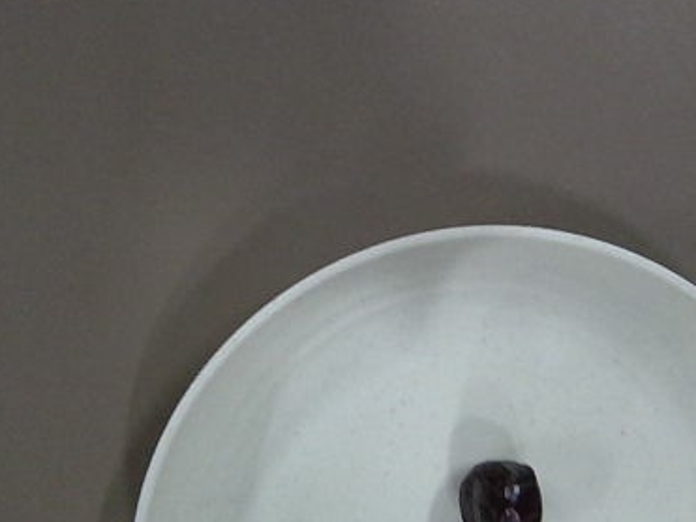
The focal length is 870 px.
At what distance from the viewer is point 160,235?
0.255 metres

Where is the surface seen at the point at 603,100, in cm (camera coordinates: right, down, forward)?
(7.6, -4.7, 25.5)

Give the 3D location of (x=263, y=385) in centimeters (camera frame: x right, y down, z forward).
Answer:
(-2.4, 3.5, 24.7)

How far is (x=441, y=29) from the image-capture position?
0.252m

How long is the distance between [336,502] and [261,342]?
59 mm

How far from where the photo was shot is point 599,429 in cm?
26.0

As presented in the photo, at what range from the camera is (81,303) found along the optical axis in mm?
256

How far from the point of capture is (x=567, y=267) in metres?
0.241

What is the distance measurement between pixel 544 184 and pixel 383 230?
0.164 ft

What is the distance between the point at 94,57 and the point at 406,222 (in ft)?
0.329

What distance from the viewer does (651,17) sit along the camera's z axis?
0.254 m

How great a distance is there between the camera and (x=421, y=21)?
0.252 meters

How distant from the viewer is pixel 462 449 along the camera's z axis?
0.260 m

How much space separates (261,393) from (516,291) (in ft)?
0.260

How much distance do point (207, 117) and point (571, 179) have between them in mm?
108

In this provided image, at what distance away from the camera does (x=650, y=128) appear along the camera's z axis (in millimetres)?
256

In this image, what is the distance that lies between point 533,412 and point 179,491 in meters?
0.106

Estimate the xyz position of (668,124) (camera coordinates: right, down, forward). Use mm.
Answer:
(96, -41, 256)
